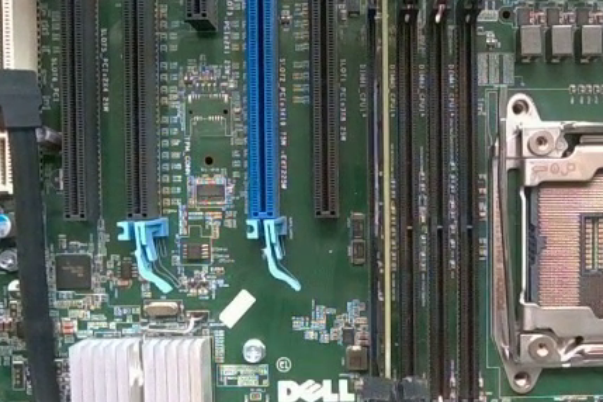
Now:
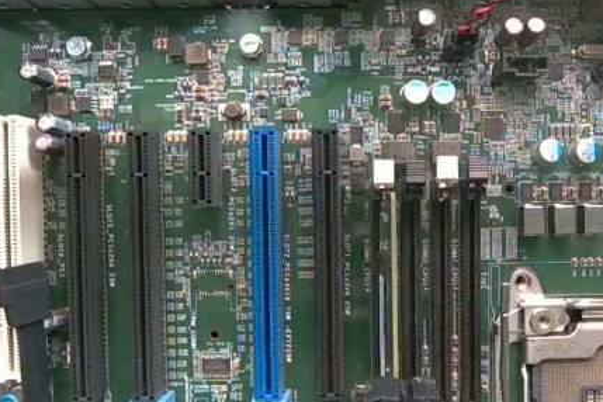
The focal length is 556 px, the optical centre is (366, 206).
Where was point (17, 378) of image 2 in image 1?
[9, 191]
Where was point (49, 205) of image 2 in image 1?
[43, 29]
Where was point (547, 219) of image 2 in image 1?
[544, 41]
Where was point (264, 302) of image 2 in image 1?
[259, 123]
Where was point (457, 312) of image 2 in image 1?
[454, 139]
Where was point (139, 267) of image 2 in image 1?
[134, 89]
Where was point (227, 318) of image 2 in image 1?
[221, 144]
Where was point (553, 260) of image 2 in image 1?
[550, 87]
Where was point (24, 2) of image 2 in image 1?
out of view
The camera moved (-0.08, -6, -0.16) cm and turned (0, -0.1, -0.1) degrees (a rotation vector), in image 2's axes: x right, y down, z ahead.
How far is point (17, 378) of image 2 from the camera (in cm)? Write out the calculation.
In image 1: (9, 191)
Lens distortion: small
Without the rotation = (9, 191) rotated by (0, 0.1, 0.1) degrees = (10, 190)
Shift in y = 190 − 378 = -188 px
Pixels from centre = 190 − 206 = -16 px
Depth = (focal length × move down − pixels from centre × move ahead) ÷ shift = (556 × (-6) − (-16) × (-0.16)) ÷ (-188) = (-3336 − 2.56) ÷ (-188) = -3338.56 ÷ (-188) = 17.8 cm
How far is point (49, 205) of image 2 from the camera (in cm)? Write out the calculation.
In image 1: (43, 29)
Lens distortion: small
Without the rotation = (43, 29) rotated by (0, 0.1, 0.1) degrees = (45, 29)
Shift in y = 29 − 205 = -176 px
Pixels from centre = 29 − 206 = -177 px
Depth = (focal length × move down − pixels from centre × move ahead) ÷ shift = (556 × (-6) − (-177) × (-0.16)) ÷ (-176) = (-3336 − 28.32) ÷ (-176) = -3364.32 ÷ (-176) = 19.1 cm
